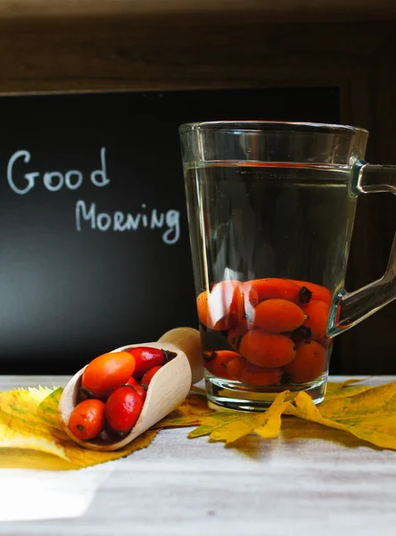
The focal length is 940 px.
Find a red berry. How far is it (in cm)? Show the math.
Location: (123, 409)
Opposite edges: (118, 434), (128, 386)
Size in the image = √((128 − 118)² + (434 − 386)²) = 49 px
Physical size ≈ 1.8 cm
Distance from the camera = focal length × physical size / size in the image = 940 × 1.8 / 49 = 34.5 cm
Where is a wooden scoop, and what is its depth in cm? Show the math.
Location: (157, 390)
Opposite edges: (71, 437), (200, 351)
Size in the image = √((200 − 71)² + (437 − 351)²) = 155 px
Physical size ≈ 6.1 cm
Distance from the camera = focal length × physical size / size in the image = 940 × 6.1 / 155 = 37.0 cm
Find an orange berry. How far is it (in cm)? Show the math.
Location: (280, 289)
Opposite edges: (244, 283), (310, 295)
Size in the image = √((310 − 244)² + (295 − 283)²) = 67 px
Physical size ≈ 2.7 cm
Distance from the camera = focal length × physical size / size in the image = 940 × 2.7 / 67 = 37.9 cm
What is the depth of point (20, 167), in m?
0.549
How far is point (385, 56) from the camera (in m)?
0.530
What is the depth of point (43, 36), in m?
0.542
